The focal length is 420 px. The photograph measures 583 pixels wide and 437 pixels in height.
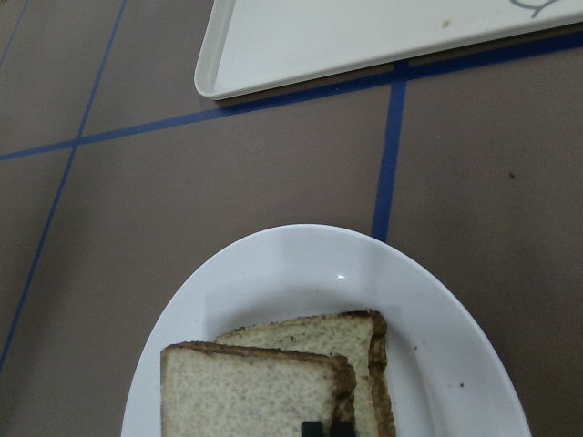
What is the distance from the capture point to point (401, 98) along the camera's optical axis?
0.268m

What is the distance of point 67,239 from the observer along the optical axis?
0.443m

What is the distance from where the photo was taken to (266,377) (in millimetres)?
155

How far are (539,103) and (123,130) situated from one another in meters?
0.389

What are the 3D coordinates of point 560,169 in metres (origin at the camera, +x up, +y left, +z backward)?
(0.023, -0.130, -0.204)

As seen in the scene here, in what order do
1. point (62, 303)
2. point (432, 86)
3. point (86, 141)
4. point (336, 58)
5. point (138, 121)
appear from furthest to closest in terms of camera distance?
point (86, 141) > point (138, 121) > point (62, 303) > point (336, 58) > point (432, 86)

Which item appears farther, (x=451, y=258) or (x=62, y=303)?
(x=62, y=303)

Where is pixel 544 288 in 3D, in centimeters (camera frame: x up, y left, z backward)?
(-3.2, -11.5, -19.2)

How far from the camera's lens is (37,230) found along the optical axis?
487 millimetres

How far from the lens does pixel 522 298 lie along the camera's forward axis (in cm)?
19.5

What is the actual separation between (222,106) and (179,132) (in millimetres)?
53

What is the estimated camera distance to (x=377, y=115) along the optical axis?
274 millimetres

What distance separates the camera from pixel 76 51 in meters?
0.598

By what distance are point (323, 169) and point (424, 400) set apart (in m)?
0.153

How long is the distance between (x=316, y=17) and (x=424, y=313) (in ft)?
0.831

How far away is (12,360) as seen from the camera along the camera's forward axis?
42.8 cm

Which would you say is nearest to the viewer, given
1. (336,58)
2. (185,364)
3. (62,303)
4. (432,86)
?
(185,364)

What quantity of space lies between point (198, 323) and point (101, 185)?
244 millimetres

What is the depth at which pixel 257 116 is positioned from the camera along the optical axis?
1.109ft

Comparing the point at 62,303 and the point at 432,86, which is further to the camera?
the point at 62,303

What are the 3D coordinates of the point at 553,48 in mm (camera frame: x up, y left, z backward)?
(90, -139, -224)

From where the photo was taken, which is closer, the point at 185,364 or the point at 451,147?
the point at 185,364

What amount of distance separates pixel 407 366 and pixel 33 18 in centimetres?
89.8
